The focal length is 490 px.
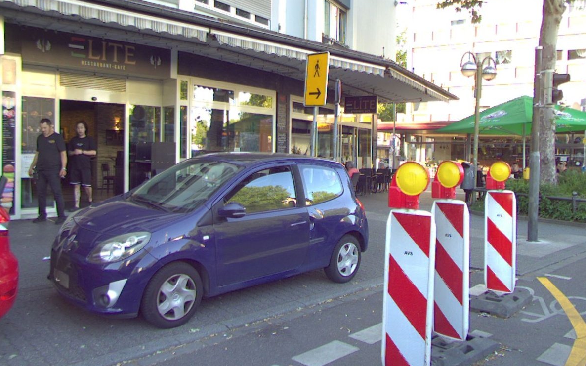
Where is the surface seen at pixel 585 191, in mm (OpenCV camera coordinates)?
(6762, 174, 11641)

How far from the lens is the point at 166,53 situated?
1041 centimetres

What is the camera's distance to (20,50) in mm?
8459

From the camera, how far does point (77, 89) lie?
988 cm

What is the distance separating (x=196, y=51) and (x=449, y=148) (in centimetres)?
3530

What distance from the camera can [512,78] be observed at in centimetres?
3189

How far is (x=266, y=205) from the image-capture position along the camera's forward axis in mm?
5681

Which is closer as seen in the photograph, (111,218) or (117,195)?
(111,218)

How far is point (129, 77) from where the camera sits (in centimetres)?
1066

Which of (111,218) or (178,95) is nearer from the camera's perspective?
(111,218)

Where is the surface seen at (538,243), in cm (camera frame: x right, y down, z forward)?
(411, 98, 845)

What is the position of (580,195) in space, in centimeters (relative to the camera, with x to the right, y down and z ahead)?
(623, 25, 1092)

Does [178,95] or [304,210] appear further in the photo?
[178,95]

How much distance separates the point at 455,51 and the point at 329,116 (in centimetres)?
2040

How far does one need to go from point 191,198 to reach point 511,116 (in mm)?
12235

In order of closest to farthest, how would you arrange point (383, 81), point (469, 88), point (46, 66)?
point (46, 66) → point (383, 81) → point (469, 88)

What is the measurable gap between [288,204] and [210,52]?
696cm

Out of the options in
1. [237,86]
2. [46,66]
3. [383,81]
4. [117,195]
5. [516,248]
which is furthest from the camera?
[383,81]

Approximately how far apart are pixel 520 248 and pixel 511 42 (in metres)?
27.8

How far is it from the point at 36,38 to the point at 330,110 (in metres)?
11.0

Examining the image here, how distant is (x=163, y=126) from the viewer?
11249 millimetres

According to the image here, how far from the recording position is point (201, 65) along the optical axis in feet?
36.6

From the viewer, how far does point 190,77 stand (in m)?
10.8
